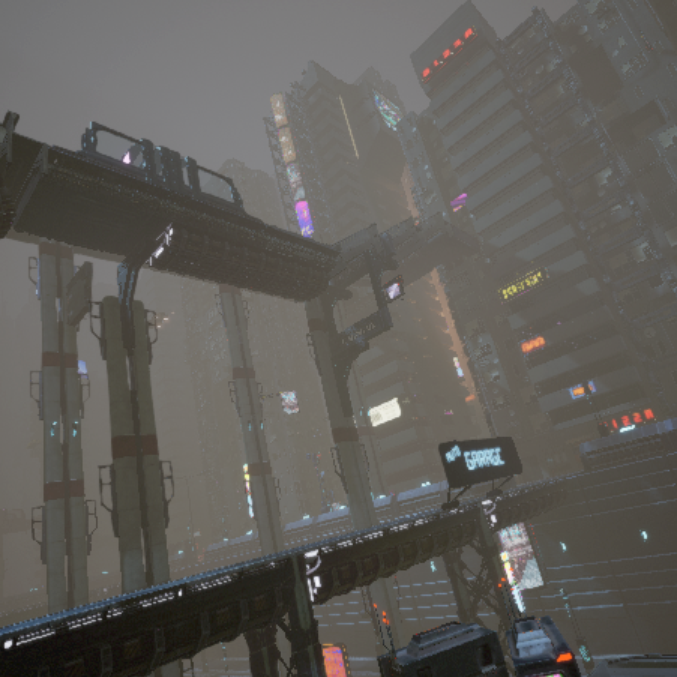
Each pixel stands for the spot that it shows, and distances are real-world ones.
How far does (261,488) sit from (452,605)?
63.6 feet

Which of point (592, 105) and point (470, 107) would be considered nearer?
point (592, 105)

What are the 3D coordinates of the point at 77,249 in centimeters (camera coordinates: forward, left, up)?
(4507, 2386, 805)

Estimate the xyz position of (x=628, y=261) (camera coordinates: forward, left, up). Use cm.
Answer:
(4571, -2800, 734)

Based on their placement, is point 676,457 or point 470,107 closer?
point 676,457

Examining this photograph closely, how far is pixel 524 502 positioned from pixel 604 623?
1149 centimetres

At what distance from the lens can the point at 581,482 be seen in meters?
34.7

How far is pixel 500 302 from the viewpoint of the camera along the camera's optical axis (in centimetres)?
5429

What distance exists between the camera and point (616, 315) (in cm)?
4531

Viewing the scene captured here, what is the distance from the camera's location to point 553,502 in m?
32.6

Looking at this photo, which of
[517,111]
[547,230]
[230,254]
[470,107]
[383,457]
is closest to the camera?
[230,254]

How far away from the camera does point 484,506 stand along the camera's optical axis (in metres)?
29.3

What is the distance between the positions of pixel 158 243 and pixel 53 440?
1574 cm

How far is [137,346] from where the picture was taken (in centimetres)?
2709

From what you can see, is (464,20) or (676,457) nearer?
(676,457)

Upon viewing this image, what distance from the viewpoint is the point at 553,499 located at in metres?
32.7

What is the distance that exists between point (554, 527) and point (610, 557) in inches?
158

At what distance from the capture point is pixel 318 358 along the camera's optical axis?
123 feet

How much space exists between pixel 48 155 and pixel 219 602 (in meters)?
19.3

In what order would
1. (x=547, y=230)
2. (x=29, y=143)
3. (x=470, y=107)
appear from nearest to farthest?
(x=29, y=143) < (x=547, y=230) < (x=470, y=107)

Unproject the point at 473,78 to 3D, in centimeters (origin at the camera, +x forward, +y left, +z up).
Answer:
(5702, -1600, 3049)

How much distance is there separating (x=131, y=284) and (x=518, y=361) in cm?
4039

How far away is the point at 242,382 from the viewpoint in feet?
146
